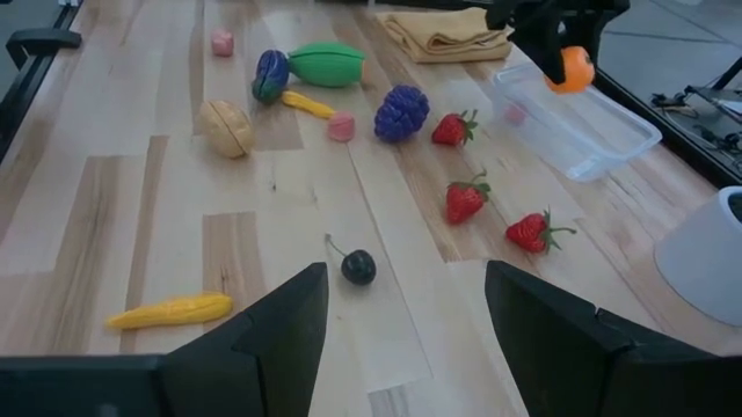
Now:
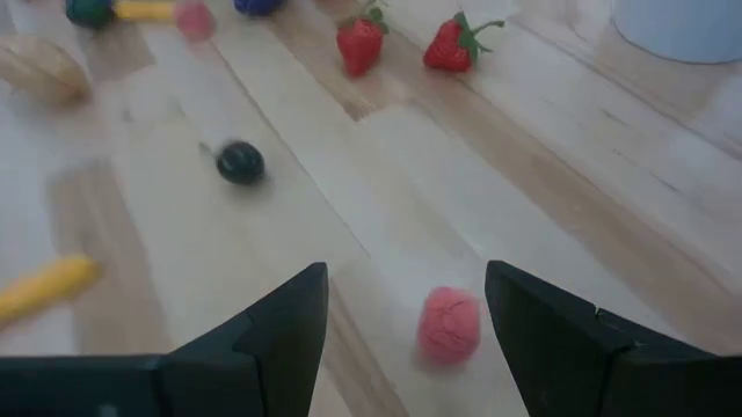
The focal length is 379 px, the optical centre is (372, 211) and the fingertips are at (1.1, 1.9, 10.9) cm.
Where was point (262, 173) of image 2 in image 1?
[372, 280]
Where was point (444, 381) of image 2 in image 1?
out of view
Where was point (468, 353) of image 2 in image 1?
out of view
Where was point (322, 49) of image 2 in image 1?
[431, 190]
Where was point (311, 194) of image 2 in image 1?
[401, 310]
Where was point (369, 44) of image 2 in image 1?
[472, 207]
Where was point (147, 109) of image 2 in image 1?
[290, 186]
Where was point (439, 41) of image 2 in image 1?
[525, 225]
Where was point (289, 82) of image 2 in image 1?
[400, 208]
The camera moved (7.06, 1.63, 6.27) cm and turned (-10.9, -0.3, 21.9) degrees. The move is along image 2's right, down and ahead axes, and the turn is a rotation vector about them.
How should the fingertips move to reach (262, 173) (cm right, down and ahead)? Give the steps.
In image 1: (372, 280)
Lens distortion: small
Corrected for the turn = (372, 280) rotated by (10.9, 0.3, -21.9) degrees = (386, 204)
Disparity in x = 386 − 262 = 124 px
Pixels from centre = 386 − 372 = 14 px
Depth = (focal length × move right − pixels from centre × move ahead) / disparity = (379 × 7.06 − 14 × 6.27) / 124 = (2675.74 − 87.78) / 124 = 2587.96 / 124 = 20.9 cm
Right of the camera = (x − centre x) × depth / focal length = (262 − 372) × 20.9 / 379 = -6.1 cm
Down from the camera = (y − centre y) × depth / focal length = (173 − 211) × 20.9 / 379 = -2.1 cm
From the fingertips = (right, down, depth) − fingertips = (-6.1, -2.1, 20.9) − (1.1, 1.9, 10.9) = (-7.2, -4.0, 10.0) cm
Would closing now pinch that exact spot? no
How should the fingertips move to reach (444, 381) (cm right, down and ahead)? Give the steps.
In image 1: out of view, so can't triangulate
Depth by eye ≈ 15.4 cm
Right of the camera = (x − centre x) × depth / focal length = (444 − 372) × 15.4 / 379 = 2.9 cm
Down from the camera = (y − centre y) × depth / focal length = (381 − 211) × 15.4 / 379 = 6.9 cm
From the fingertips = (right, down, depth) − fingertips = (2.9, 6.9, 15.4) − (1.1, 1.9, 10.9) = (1.8, 5.0, 4.5) cm
Would closing now pinch that exact spot? no
